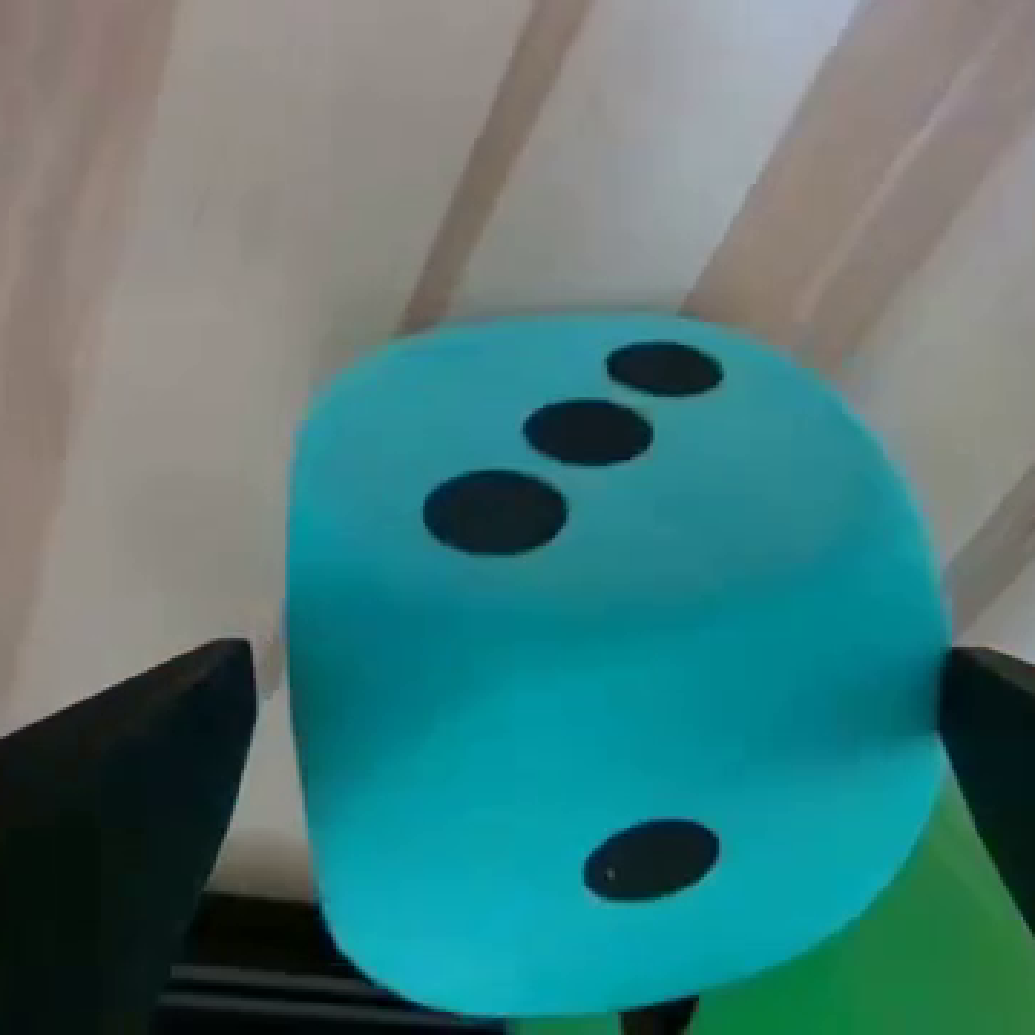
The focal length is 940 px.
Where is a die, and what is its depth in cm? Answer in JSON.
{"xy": [619, 622], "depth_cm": 9.7}
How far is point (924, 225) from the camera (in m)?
0.157
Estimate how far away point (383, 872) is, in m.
0.104
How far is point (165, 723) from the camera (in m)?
0.085
